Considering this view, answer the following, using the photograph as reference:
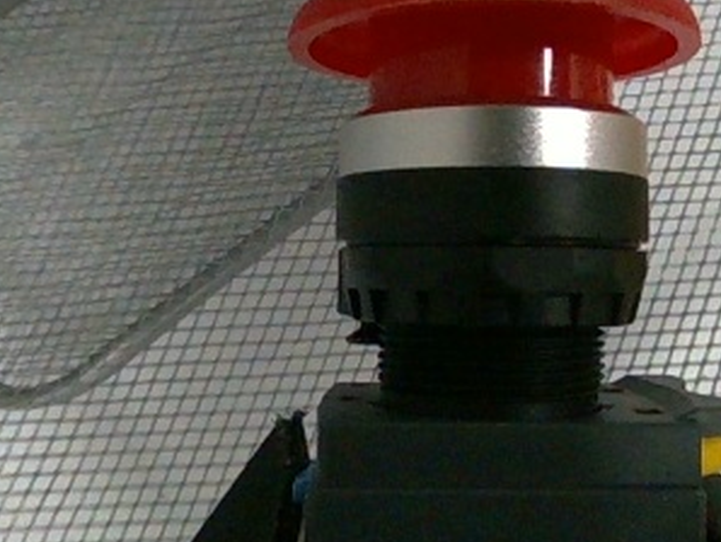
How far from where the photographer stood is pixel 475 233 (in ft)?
0.257

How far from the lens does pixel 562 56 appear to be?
0.265 feet

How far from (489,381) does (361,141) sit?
0.076ft

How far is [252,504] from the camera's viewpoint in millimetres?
82

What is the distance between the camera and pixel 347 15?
79 mm

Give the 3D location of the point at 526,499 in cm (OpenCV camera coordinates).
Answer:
(1.3, 1.8, 7.8)

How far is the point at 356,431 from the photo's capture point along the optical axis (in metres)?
0.079

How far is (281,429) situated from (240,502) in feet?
0.038

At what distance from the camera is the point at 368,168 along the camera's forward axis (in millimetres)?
83

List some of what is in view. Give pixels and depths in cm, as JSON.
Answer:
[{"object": "button", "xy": [494, 260], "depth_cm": 7.8}]

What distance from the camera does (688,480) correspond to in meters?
0.078

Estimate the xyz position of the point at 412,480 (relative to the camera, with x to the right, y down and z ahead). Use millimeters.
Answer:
(4, 17, 78)

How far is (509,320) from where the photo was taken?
0.258ft
